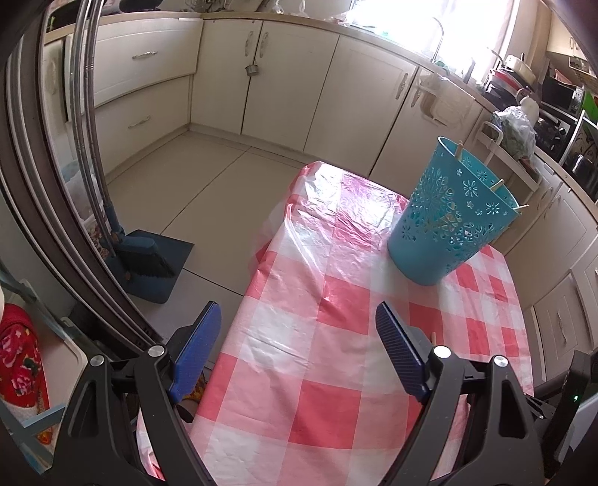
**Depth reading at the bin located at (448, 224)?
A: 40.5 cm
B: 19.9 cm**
B

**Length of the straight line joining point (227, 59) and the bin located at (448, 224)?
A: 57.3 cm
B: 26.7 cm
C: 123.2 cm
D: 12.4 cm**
C

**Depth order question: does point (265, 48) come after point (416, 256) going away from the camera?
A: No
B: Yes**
B

